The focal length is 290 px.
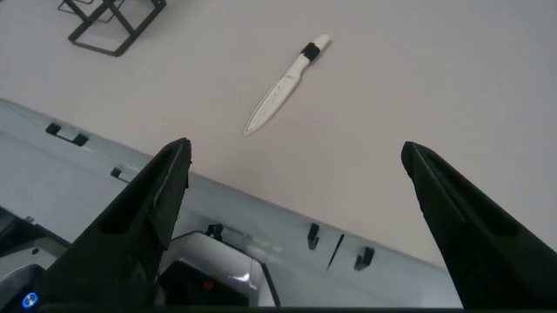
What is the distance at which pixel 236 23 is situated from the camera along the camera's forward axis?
493 mm

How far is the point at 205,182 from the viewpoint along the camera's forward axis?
1.224ft

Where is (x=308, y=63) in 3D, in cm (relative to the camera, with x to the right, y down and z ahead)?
(4.8, -13.4, 41.9)

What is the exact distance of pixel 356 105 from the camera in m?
0.383

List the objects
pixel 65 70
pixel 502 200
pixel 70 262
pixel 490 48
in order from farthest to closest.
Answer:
pixel 65 70, pixel 490 48, pixel 502 200, pixel 70 262

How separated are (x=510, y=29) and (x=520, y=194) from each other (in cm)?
25.4

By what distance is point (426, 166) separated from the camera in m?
0.104

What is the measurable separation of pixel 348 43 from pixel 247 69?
0.160 meters

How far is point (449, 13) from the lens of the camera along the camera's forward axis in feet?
1.415

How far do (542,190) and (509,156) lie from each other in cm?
4.6

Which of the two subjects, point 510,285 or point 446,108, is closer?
point 510,285

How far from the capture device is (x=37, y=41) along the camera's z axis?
55.8cm

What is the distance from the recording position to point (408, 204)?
0.318 m

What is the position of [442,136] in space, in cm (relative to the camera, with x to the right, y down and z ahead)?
(20.5, -2.2, 34.7)

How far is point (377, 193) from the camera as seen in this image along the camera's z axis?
32.9 centimetres

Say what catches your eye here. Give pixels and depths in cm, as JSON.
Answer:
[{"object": "knife", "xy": [285, 83], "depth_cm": 41.1}]

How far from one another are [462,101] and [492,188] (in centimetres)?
11.9

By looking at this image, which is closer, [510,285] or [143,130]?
[510,285]
